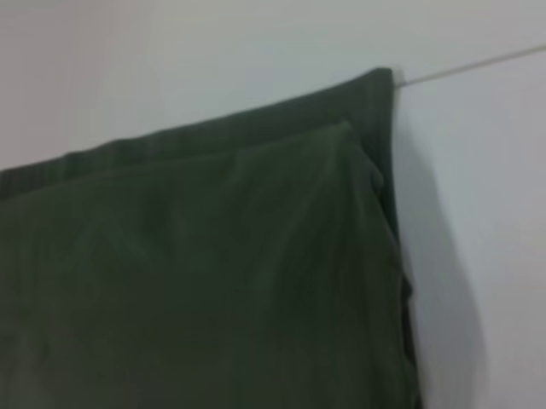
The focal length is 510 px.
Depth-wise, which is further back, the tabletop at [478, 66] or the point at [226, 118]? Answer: The point at [226, 118] lies farther out.
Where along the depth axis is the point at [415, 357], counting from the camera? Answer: Close to 24.1 cm.
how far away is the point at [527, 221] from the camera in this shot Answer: I'd say 25.0 cm.
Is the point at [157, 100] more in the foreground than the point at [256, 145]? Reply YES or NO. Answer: NO
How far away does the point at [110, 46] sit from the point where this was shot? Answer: Roughly 45.4 cm.
